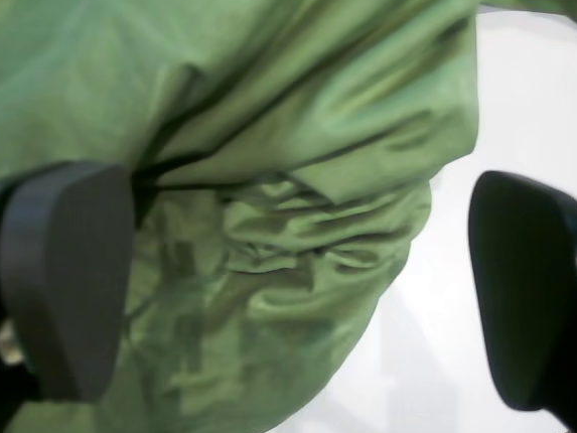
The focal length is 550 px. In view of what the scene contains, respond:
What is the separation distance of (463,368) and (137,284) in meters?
0.15

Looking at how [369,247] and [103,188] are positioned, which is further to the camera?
[369,247]

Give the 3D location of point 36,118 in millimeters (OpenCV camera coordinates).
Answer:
(-73, -28, 162)

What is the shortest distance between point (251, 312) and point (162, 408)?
0.06m

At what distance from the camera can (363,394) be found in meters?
0.25

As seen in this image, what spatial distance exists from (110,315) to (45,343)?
0.058ft

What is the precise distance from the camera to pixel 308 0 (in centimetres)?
18.2

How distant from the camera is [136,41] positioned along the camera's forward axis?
6.20 inches

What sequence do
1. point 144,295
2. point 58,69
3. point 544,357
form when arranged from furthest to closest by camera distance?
point 144,295 → point 58,69 → point 544,357

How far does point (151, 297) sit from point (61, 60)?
0.336 ft

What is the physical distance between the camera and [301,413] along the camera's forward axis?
0.25 meters

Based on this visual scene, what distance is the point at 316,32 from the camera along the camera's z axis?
18.1 centimetres

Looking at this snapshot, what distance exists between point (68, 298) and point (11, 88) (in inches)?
4.47

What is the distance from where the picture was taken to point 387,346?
0.25m

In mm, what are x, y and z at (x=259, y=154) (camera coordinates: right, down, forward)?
(-10, -20, 184)

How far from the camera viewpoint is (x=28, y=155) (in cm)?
16.3

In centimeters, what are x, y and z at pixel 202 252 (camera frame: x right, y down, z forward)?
(-3.4, 1.5, 22.2)

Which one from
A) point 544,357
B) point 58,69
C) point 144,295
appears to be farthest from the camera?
point 144,295

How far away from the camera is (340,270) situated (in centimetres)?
21.2

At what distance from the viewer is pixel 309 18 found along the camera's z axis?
0.18 meters

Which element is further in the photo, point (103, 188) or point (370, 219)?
point (370, 219)

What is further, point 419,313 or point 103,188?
point 419,313

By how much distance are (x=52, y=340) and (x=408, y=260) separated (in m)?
0.20
